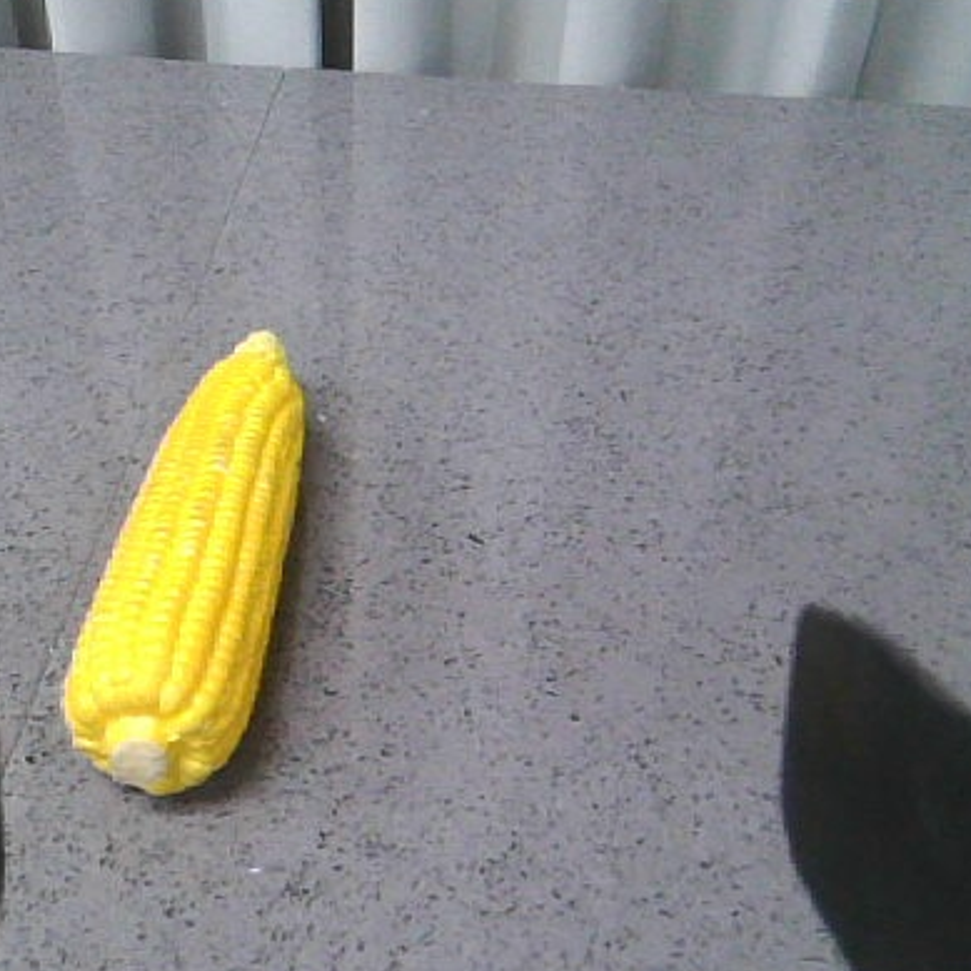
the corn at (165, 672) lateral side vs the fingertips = left
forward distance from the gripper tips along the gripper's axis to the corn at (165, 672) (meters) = 0.164
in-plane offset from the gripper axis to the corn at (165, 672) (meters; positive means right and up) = -0.056, -0.096
